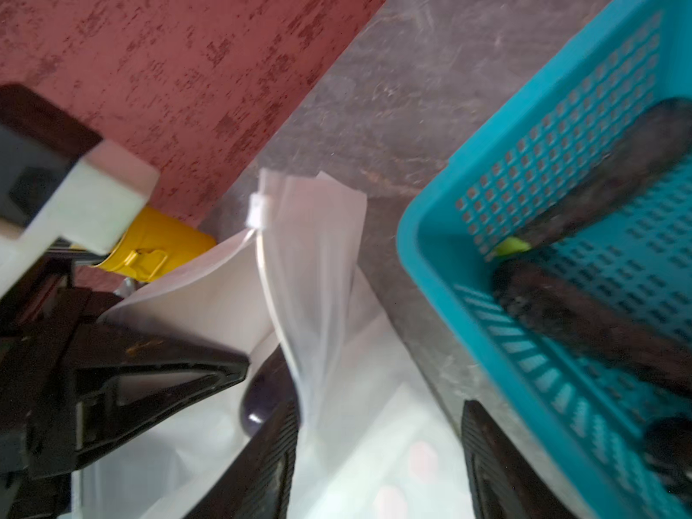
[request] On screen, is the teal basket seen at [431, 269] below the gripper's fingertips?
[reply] No
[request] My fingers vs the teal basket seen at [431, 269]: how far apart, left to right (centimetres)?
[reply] 3.0 cm to the right
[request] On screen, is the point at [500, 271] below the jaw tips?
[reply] No
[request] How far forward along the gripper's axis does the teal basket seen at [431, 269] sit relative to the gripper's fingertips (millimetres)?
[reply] Roughly 85 mm
